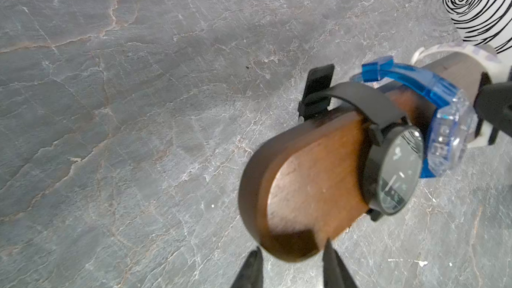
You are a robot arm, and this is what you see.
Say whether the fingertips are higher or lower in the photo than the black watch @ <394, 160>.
lower

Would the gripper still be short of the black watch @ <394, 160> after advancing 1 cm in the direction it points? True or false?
true

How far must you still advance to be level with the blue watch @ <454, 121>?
~4.9 cm

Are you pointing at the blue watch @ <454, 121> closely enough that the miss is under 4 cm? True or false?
false

